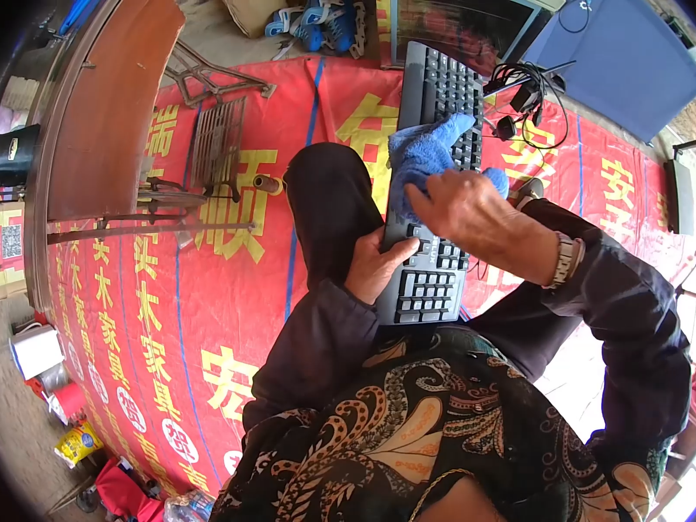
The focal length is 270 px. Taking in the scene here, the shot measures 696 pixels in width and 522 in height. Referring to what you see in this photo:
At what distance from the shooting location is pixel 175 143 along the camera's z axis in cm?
91.4

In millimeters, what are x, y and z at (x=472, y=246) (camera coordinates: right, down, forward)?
(114, -14, 226)

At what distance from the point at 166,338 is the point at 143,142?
3.476 ft

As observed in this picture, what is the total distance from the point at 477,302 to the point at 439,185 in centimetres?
68.9

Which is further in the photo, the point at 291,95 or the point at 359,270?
the point at 291,95

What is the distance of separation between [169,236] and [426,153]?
110.1cm

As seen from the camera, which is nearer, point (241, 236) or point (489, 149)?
point (489, 149)

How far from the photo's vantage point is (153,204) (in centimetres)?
55.8

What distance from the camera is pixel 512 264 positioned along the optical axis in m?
0.209

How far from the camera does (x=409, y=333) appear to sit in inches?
14.62

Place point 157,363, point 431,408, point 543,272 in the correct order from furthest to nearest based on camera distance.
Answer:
point 157,363, point 431,408, point 543,272

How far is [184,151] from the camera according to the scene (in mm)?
906

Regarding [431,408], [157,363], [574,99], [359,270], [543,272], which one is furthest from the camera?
[157,363]

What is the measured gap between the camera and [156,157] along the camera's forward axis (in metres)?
0.938

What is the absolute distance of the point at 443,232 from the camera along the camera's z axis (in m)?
0.229

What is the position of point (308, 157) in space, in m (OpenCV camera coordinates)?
(-0.055, -0.144, 0.347)

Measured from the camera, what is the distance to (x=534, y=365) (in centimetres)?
35.9

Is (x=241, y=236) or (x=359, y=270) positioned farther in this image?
(x=241, y=236)

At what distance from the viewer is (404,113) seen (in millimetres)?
320

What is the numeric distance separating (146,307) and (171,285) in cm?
28.3

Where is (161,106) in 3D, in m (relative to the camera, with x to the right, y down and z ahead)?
(-0.939, -0.763, 0.911)

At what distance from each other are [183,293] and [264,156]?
25.84 inches

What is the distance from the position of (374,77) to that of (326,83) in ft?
0.562
